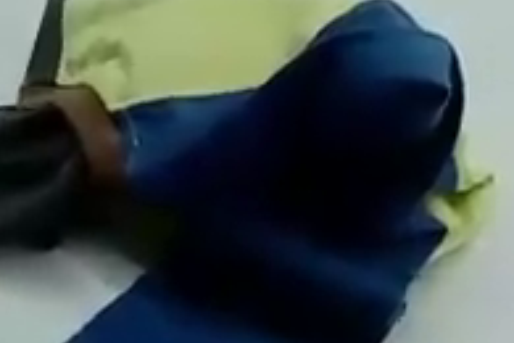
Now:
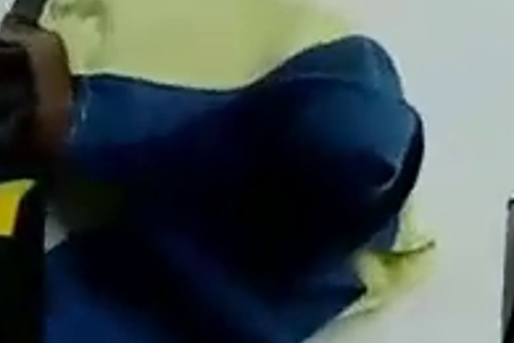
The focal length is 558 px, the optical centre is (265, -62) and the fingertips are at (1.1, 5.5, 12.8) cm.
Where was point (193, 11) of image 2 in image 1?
[209, 25]
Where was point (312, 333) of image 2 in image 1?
[410, 283]
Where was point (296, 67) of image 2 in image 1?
[319, 37]
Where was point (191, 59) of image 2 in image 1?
[220, 66]
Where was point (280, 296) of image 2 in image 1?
[369, 251]
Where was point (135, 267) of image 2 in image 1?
[219, 274]
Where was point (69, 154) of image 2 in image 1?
[129, 184]
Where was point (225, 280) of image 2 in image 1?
[313, 254]
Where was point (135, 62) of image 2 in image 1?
[166, 84]
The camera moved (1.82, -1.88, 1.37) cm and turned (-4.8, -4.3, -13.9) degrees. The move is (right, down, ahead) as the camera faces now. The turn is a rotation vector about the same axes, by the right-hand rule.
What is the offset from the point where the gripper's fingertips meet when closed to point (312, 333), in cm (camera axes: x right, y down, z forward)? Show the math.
Match in image 1: (410, 283)
Lens distortion: too large to triangulate
Depth by eye: about 15.4 cm
Right of the camera: about 1.6 cm
Down from the camera: about 13.4 cm
From the fingertips = (right, down, depth) - fingertips = (1.6, 13.4, 15.4) - (1.1, 5.5, 12.8) = (0.5, 7.9, 2.6) cm
Between the fingers? no
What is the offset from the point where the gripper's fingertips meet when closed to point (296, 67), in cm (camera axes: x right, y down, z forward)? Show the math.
Match in image 1: (319, 37)
Lens distortion: small
Without the rotation = (319, 37) rotated by (4.8, 4.3, 13.9) degrees = (341, 5)
Shift in y = 5 - 67 = -62 px
Pixels from centre = 5 - (-62) = 67 px
Depth = (focal length * move down - pixels from centre * move ahead) / shift = (558 * (-1.88) - 67 * 1.37) / (-62) = (-1049.04 - 91.79) / (-62) = -1140.83 / (-62) = 18.4 cm
Right of the camera = (x - centre x) * depth / focal length = (296 - 265) * 18.4 / 558 = 1.0 cm
Down from the camera = (y - centre y) * depth / focal length = (67 - (-62)) * 18.4 / 558 = 4.3 cm
From the fingertips = (right, down, depth) - fingertips = (1.0, 4.3, 18.4) - (1.1, 5.5, 12.8) = (-0.1, -1.2, 5.6) cm
Between the fingers? no
